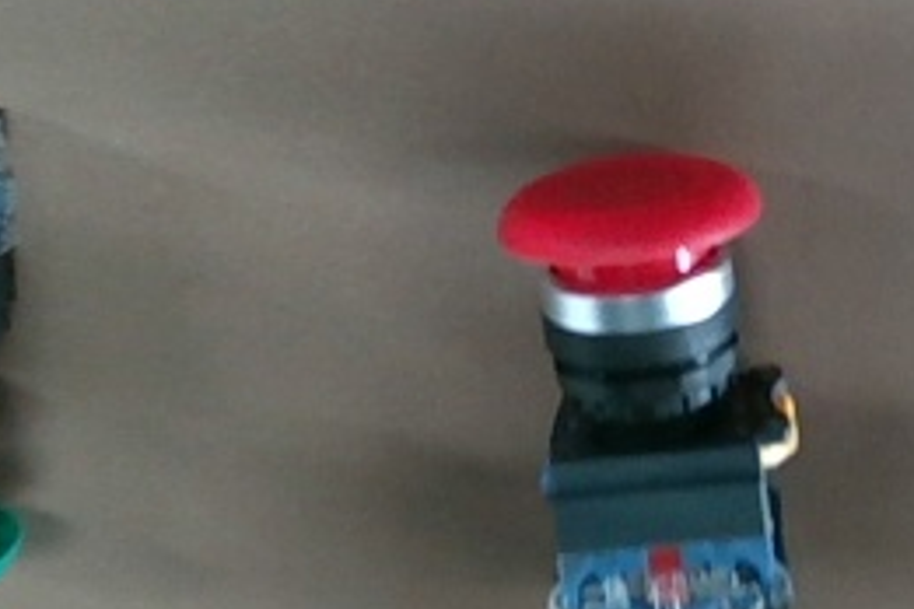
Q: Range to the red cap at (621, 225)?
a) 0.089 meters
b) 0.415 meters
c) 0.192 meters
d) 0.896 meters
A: c
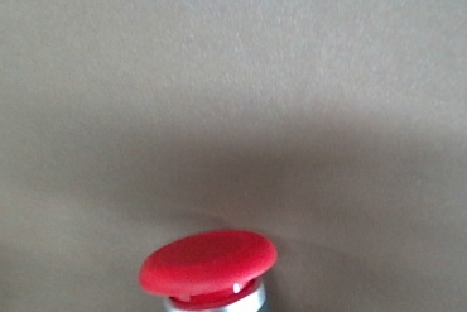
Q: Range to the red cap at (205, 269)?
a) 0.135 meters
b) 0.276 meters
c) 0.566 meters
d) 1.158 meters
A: a
